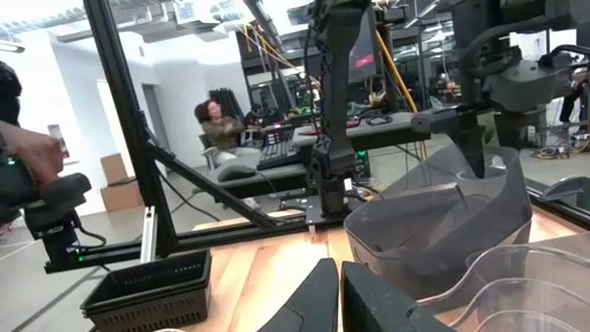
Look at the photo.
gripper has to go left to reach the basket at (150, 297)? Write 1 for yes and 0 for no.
1
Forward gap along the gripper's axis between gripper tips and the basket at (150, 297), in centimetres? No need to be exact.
31
